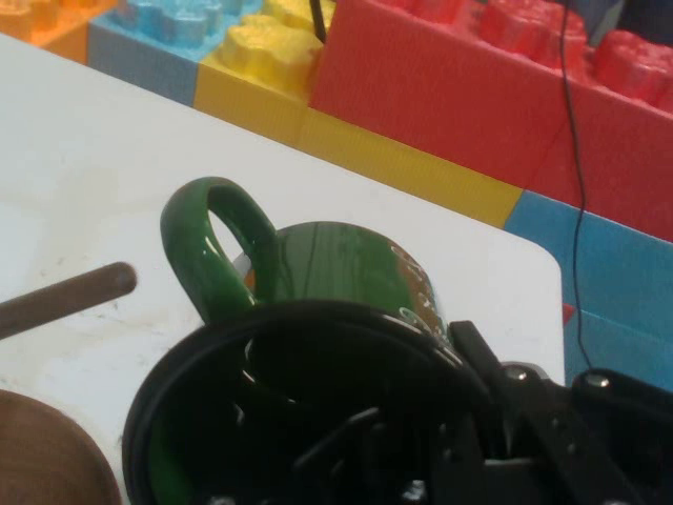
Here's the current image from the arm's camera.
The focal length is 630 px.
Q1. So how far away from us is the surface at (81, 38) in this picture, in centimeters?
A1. 80.0 centimeters

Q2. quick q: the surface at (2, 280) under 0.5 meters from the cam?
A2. Yes

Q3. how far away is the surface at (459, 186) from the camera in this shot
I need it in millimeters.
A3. 811 millimeters

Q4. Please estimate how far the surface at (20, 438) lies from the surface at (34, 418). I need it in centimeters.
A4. 1.0 centimeters

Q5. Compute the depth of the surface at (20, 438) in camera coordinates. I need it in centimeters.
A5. 28.5 centimeters

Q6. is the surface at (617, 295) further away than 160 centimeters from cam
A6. No

